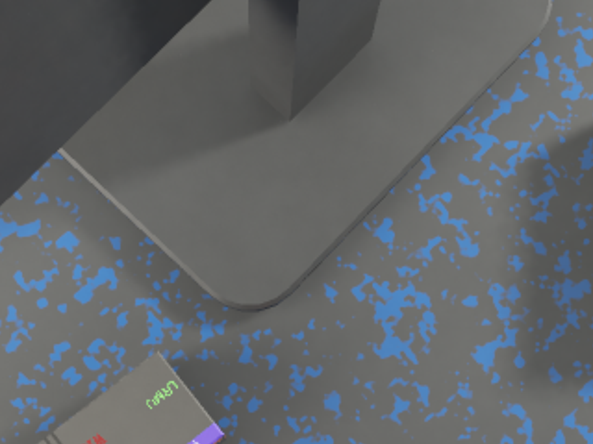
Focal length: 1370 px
What's the distance to point x=440, y=271 from the camera position?

62.6cm.

From where this photo was taken, how far away is point x=362, y=172?

62.4cm.

What's the camera's distance to point x=84, y=428?

56.8cm.

Point x=440, y=271 from point x=106, y=424, distance?

16.8cm.

Say the depth of point x=21, y=208.

62.7cm.

Between point x=362, y=172 and point x=249, y=350, what's the distance?

9.6cm.

Find the distance between point x=249, y=350 and the camera.

61.6cm.

What's the depth of point x=106, y=424 in this frame?

56.8cm.

